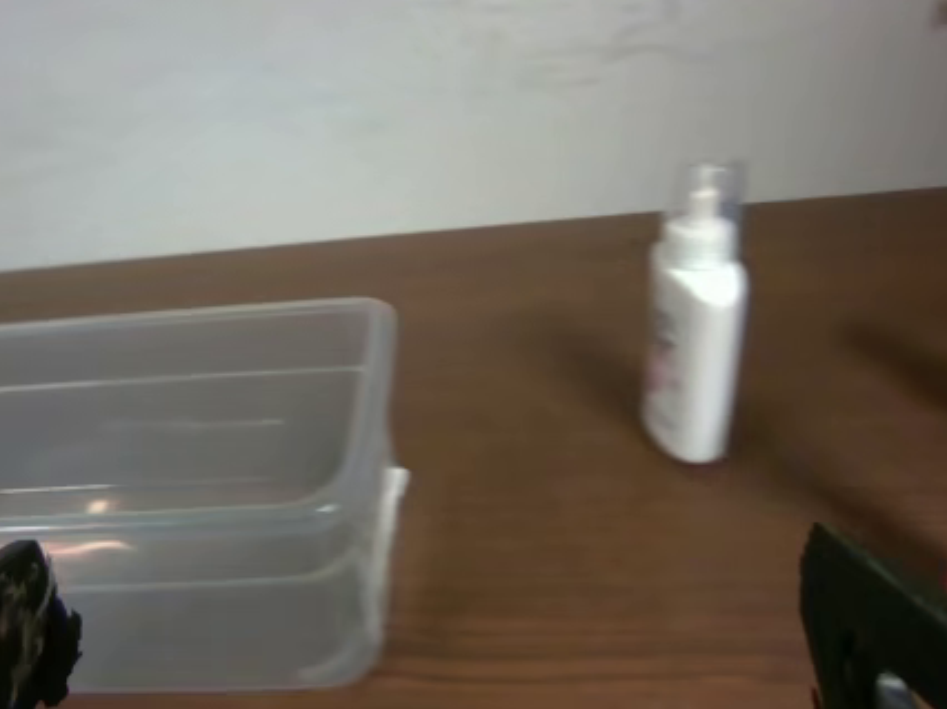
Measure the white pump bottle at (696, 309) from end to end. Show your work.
True size ~ 13.7 cm
Edge pixels: (687, 461), (706, 166)
Apparent size = sqrt((706 - 687)**2 + (461 - 166)**2) = 296 px
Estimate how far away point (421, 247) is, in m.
0.604
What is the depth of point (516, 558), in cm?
30.9
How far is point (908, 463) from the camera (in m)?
0.327
